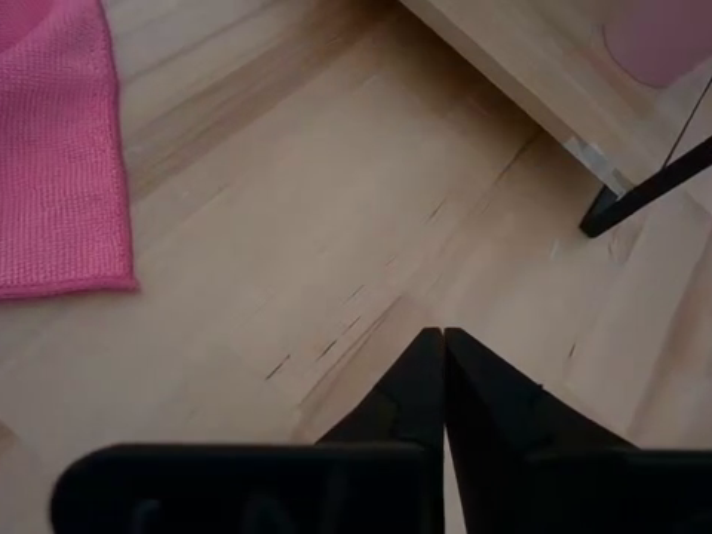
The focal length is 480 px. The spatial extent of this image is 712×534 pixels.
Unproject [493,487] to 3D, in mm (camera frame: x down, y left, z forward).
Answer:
(31, -19, 65)

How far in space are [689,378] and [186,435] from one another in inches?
10.56

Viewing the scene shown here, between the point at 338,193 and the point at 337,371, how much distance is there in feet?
0.291

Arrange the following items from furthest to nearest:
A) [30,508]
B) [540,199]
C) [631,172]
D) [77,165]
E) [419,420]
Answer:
[540,199] > [631,172] > [77,165] > [30,508] > [419,420]

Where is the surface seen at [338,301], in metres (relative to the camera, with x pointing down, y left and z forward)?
(0.016, 0.007, 0.220)

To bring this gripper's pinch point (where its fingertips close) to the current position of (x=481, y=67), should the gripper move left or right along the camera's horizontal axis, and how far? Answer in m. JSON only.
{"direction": "right", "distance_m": 0.048}

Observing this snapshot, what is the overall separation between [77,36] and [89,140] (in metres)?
0.050

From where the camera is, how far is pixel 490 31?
0.834ft

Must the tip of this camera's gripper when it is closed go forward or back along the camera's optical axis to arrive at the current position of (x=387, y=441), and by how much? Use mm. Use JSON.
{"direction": "back", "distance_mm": 50}

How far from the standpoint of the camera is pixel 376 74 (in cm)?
28.1

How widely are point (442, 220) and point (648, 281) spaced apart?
14.2 centimetres

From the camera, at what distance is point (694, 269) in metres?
0.298

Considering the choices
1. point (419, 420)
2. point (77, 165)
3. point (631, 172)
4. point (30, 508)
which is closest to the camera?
point (419, 420)

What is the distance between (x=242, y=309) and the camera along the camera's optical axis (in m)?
0.207

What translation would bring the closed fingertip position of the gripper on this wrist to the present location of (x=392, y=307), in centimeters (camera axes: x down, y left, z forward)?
(-0.1, 0.3, 11.8)

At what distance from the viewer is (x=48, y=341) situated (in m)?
0.182

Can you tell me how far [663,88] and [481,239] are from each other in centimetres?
15.9

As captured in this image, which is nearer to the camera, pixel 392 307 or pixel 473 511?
pixel 473 511

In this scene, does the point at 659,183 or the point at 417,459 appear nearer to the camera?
the point at 417,459

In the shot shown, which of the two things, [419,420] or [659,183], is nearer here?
[419,420]

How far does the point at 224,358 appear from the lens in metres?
0.197

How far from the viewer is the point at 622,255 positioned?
0.283 metres

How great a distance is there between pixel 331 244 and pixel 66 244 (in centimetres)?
10.6

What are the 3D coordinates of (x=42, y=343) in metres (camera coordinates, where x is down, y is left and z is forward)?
(0.028, 0.112, 0.181)

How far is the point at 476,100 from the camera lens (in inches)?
11.75

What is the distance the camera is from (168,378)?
0.188 m

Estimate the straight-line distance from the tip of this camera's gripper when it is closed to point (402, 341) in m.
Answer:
0.114
